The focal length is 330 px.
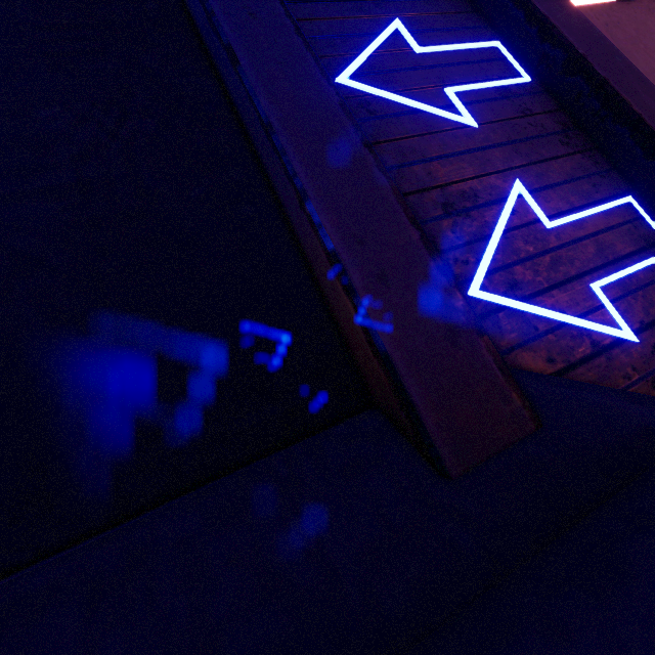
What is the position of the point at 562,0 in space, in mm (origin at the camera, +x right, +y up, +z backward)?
(1632, 2272, -2275)

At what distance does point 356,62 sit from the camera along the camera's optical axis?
196 cm

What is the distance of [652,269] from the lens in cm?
177

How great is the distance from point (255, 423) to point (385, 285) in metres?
0.68

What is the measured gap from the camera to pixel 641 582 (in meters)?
0.63

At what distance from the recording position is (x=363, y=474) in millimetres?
1012

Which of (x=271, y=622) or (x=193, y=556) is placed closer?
(x=271, y=622)

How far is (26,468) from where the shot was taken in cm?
101

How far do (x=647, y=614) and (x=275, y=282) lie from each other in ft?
4.36

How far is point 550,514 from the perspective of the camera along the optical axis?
84cm

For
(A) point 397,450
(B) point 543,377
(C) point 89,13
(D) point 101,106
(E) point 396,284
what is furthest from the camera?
(C) point 89,13

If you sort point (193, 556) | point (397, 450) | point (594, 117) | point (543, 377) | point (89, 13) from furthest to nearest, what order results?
point (594, 117), point (89, 13), point (543, 377), point (397, 450), point (193, 556)

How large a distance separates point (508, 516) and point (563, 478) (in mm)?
212

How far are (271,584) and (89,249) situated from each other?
52.7 inches

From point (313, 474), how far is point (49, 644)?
710 mm

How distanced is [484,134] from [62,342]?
235 cm

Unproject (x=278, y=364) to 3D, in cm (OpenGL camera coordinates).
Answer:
(-19, -14, -127)

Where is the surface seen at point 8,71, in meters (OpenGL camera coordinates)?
(-1.51, 1.22, -1.55)

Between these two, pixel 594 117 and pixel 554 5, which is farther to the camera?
pixel 554 5

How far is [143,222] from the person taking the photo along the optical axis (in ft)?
4.56

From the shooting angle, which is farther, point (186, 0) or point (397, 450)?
point (186, 0)

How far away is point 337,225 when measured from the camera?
1219 mm

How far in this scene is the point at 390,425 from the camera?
3.81 ft
